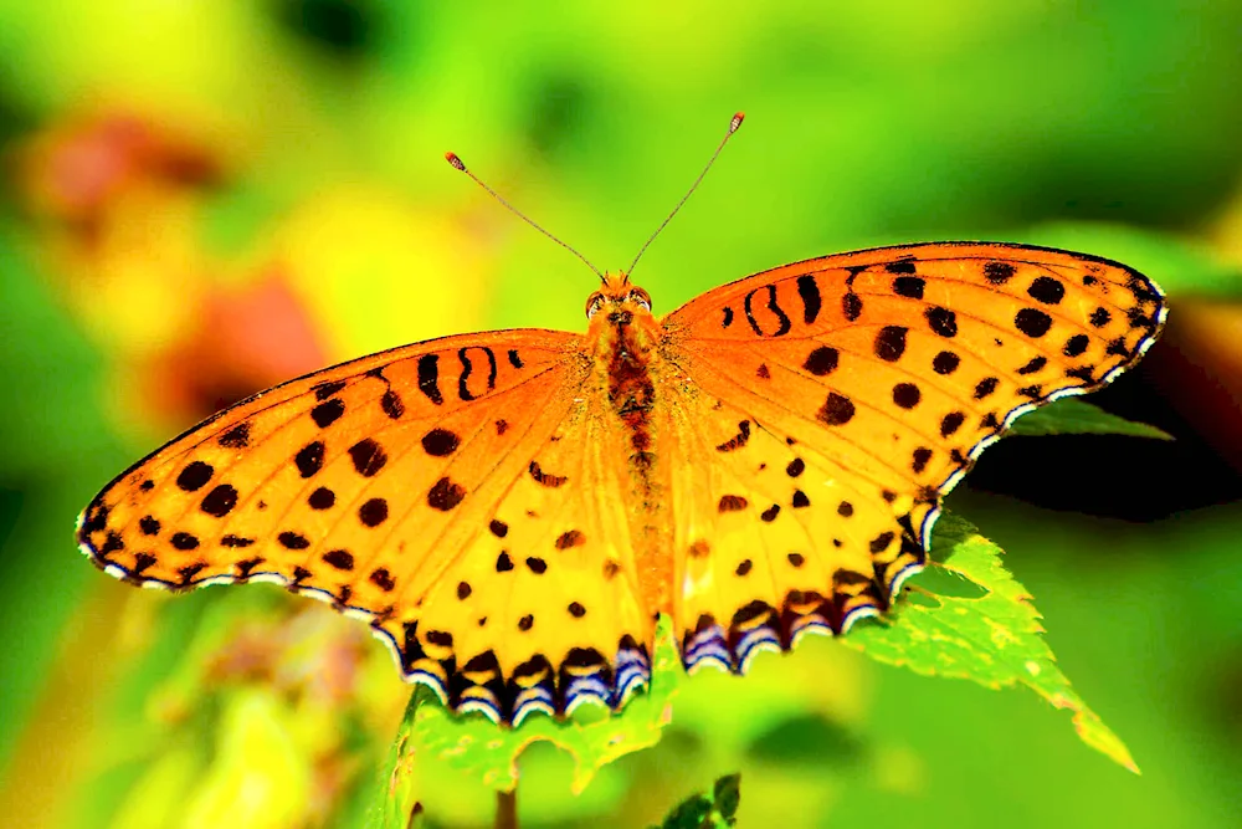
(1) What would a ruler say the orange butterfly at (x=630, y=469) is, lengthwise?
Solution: 0.070 m
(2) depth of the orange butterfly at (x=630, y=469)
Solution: 0.105 m
